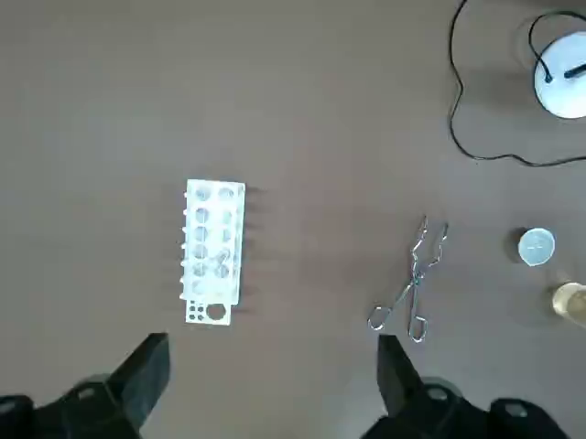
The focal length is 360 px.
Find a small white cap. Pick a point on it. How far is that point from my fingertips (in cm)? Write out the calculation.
Where the fingertips would meet: at (275, 339), depth ≈ 15.6 cm
Small white cap: at (537, 241), depth ≈ 62.6 cm
Ahead = object depth - fingertip depth = 62.6 - 15.6 = 47.0 cm
Right of the fingertips ≈ 44.1 cm
Down from the fingertips ≈ -2.0 cm
Total distance = √(ahead² + right² + down²) = √(47.0² + 44.1² + (-2.0)²) = 64.5 cm
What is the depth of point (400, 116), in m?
0.61
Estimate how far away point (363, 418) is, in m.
0.69
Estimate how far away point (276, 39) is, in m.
0.59
